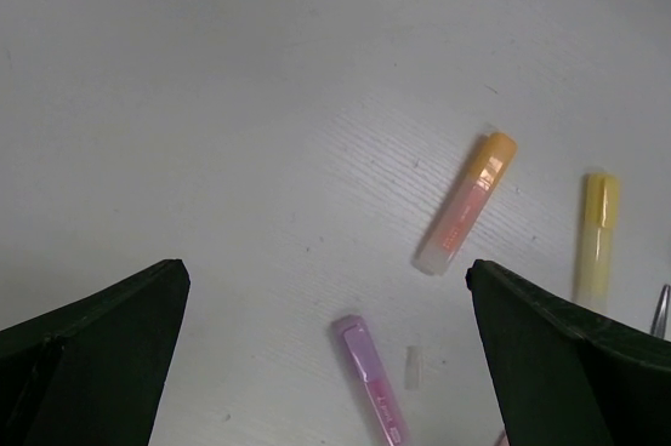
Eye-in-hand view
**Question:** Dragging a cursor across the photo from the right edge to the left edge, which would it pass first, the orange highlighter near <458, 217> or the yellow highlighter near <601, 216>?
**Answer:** The yellow highlighter.

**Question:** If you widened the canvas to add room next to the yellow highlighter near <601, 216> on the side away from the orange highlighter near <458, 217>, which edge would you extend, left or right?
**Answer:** Right.

